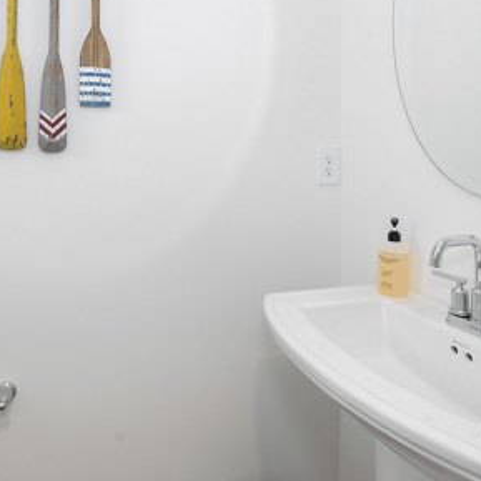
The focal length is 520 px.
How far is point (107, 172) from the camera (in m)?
1.387
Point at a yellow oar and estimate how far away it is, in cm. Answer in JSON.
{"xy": [10, 62], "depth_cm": 125.3}
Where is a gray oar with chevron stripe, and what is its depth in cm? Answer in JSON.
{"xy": [52, 62], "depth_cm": 128.8}
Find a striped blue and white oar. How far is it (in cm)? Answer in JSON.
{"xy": [95, 37], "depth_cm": 132.5}
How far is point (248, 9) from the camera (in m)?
1.501
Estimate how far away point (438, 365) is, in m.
1.123
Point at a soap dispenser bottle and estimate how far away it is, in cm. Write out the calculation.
Location: (393, 265)
Endpoints: (393, 297), (395, 217)
Span in pixels = √((395 − 393)² + (297 − 217)²) = 80 px
Real span ≈ 19.9 cm
Distance from the camera = focal length × real span ÷ span in pixels = 520 × 19.9 ÷ 80 = 129.3 cm
